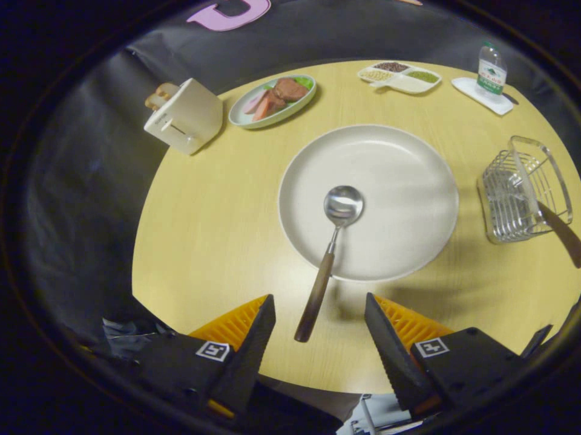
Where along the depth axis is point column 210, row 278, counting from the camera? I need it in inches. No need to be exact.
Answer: Roughly 11 inches.
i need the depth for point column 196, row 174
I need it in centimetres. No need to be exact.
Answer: Roughly 40 centimetres.
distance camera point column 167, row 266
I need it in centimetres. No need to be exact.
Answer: Roughly 34 centimetres.
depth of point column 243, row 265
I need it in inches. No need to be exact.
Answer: Roughly 10 inches.
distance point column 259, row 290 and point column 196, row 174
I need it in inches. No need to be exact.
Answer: Roughly 12 inches.
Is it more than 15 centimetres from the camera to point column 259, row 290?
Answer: Yes.
